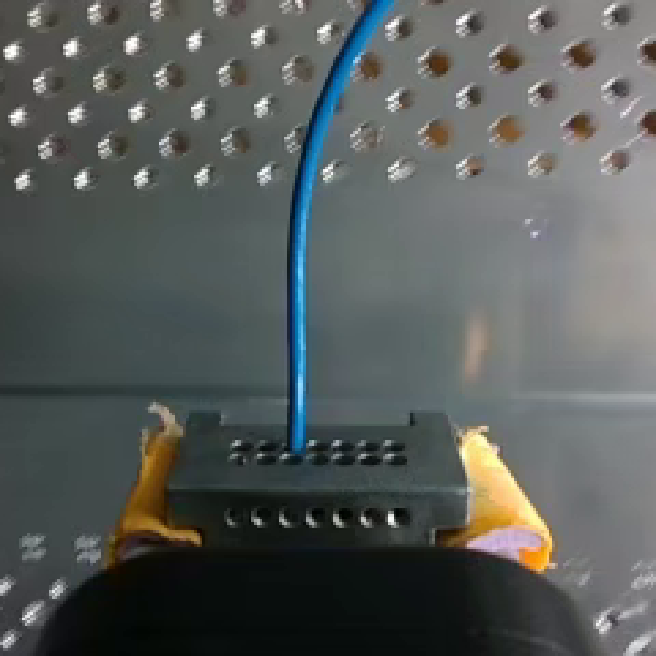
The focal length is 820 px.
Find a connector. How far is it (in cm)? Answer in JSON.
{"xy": [321, 498], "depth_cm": 10.8}
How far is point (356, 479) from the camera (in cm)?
11.0
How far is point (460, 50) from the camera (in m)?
0.237
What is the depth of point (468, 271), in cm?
24.6
